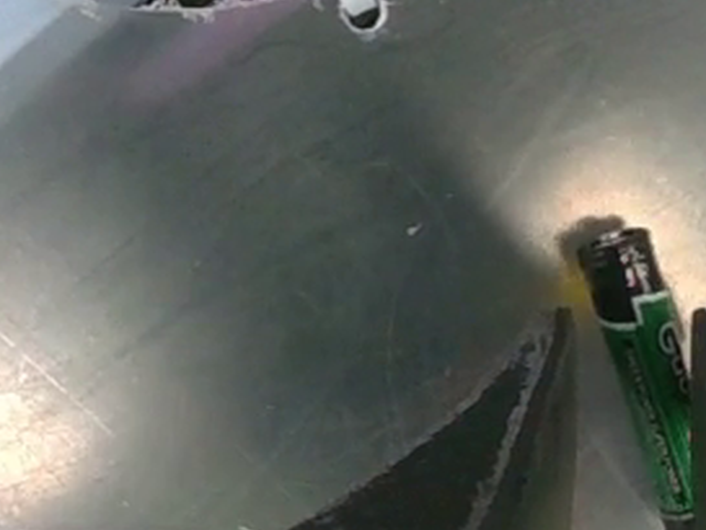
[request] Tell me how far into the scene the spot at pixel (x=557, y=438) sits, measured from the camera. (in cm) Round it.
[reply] 10 cm
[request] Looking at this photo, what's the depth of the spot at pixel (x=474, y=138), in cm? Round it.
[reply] 15 cm
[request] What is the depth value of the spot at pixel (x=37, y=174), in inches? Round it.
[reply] 6 in
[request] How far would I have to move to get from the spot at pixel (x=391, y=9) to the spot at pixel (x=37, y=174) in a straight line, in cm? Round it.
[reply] 5 cm
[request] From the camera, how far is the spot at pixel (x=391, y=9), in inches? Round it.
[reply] 6 in
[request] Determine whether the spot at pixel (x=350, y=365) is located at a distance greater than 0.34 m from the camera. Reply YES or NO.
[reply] NO
